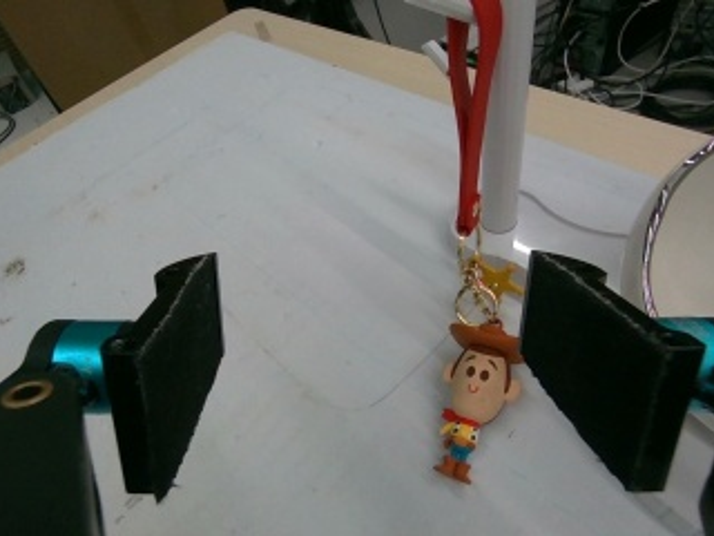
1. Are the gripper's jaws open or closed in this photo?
Open
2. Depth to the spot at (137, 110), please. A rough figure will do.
I'd say 49 centimetres.
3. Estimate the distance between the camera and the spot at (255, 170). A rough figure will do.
About 39 centimetres from the camera.
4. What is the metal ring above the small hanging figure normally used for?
It is used to hold keys or attach a charm to something.
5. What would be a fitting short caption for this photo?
Cowboy keychain hanging between gripper jaws
